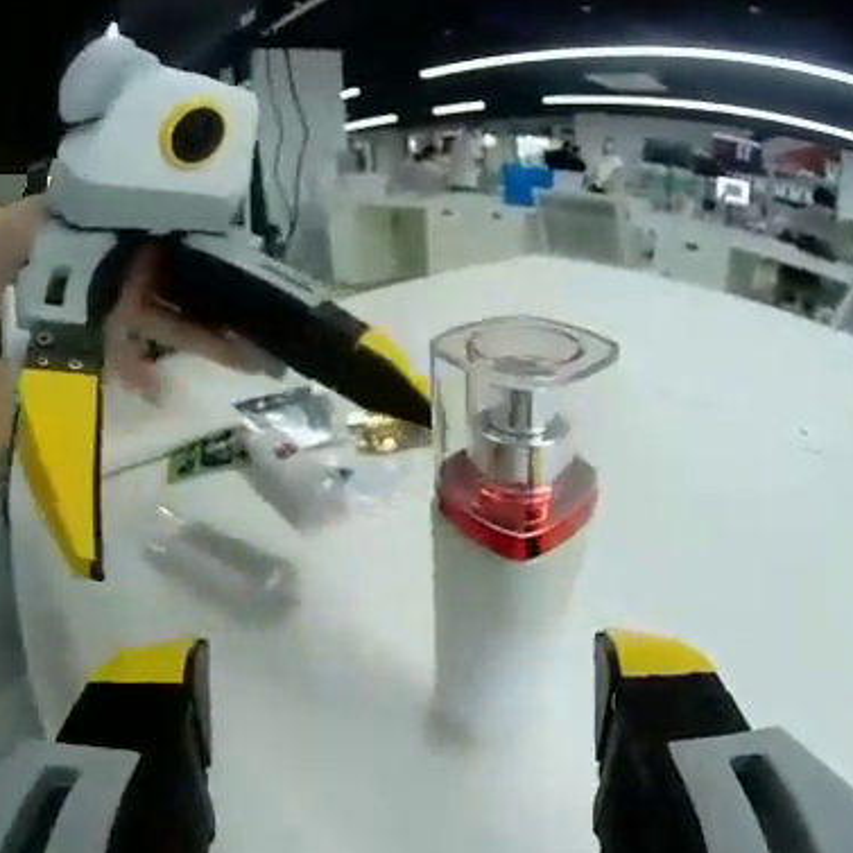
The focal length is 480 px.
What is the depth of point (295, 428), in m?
0.42
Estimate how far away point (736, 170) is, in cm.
334.2
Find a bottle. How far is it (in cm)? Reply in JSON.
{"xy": [517, 492], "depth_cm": 11.3}
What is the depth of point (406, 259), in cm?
348.3
